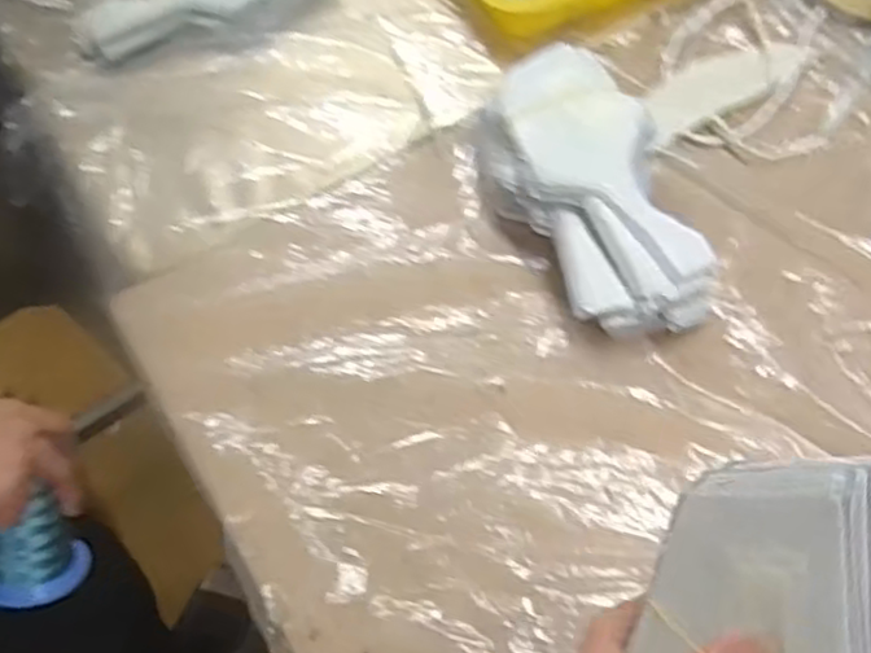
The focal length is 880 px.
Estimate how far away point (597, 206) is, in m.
0.523
